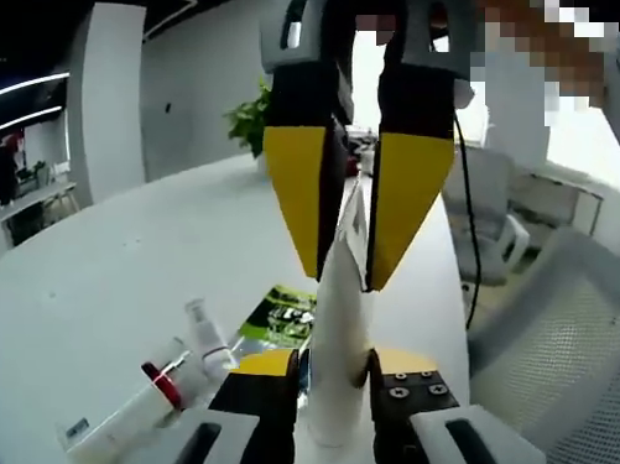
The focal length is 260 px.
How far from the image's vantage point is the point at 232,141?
2471 mm

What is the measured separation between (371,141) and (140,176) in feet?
7.898

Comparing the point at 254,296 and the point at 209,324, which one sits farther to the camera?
the point at 254,296

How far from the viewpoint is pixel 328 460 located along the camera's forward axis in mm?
138

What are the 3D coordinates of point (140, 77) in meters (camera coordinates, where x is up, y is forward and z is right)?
(2.038, 2.472, -2.267)

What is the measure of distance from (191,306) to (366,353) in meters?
0.222

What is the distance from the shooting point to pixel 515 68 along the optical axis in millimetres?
1339

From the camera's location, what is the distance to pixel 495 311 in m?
0.230

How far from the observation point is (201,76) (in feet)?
7.422

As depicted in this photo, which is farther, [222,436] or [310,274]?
[310,274]

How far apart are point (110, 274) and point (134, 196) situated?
59.1cm

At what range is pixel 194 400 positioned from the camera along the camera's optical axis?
181 mm

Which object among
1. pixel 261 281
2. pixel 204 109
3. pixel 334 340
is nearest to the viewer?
pixel 334 340

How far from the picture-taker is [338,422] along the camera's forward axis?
105mm

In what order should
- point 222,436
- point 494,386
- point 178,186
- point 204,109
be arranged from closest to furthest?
point 222,436, point 494,386, point 178,186, point 204,109

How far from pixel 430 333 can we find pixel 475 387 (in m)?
0.085

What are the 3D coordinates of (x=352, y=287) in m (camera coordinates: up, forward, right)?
(-0.019, 0.087, 0.014)

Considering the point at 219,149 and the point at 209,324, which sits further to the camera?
the point at 219,149

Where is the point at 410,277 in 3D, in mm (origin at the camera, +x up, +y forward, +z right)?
(-66, 355, 144)

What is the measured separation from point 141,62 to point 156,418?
12.899 ft

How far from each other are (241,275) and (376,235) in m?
0.321

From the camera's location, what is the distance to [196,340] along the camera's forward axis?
215 mm

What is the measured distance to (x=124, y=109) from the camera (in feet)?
6.263
